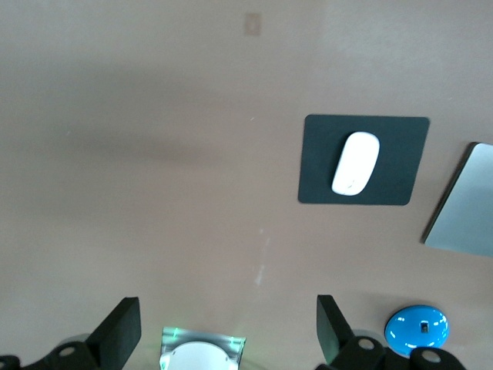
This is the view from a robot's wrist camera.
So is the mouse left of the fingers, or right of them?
right
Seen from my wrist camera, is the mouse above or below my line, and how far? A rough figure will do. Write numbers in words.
up ten centimetres
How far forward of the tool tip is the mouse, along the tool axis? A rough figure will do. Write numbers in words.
thirty-three centimetres
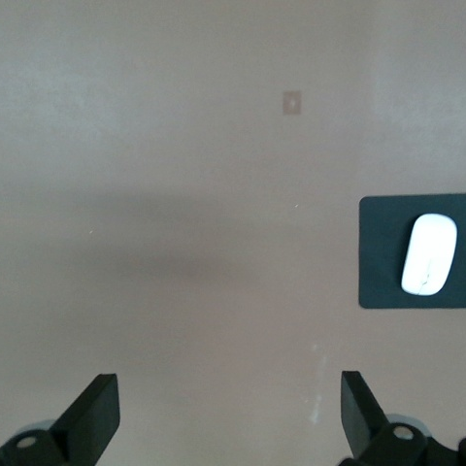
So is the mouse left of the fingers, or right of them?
right
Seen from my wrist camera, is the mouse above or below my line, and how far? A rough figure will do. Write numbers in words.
up two centimetres
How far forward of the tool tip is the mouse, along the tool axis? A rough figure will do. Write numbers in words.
thirty-three centimetres
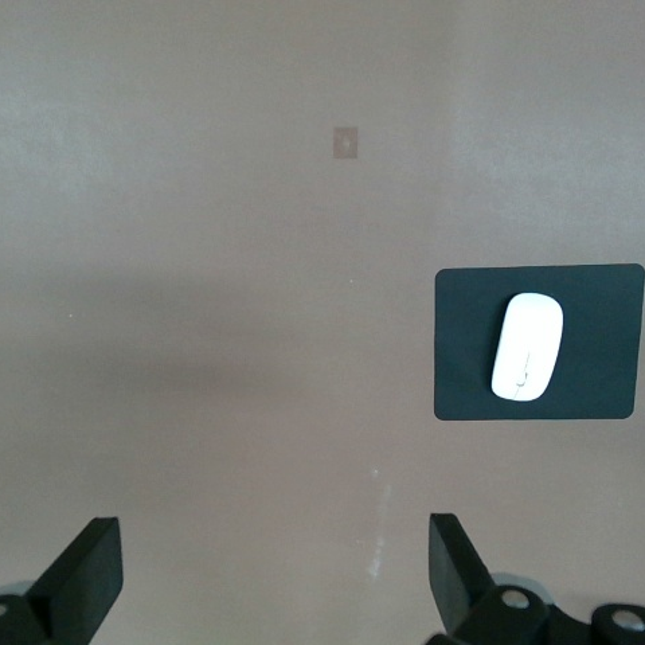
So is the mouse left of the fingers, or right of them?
right
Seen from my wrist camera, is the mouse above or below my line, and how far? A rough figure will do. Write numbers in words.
up three centimetres
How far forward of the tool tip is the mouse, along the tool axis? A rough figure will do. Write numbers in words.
thirty-five centimetres
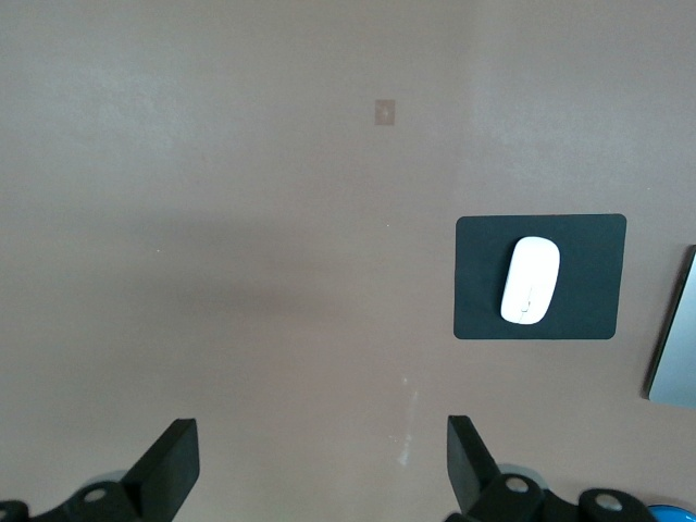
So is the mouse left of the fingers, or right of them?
right
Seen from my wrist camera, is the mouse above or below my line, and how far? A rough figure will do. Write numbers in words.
up three centimetres
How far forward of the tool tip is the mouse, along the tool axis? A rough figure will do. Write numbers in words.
thirty-five centimetres
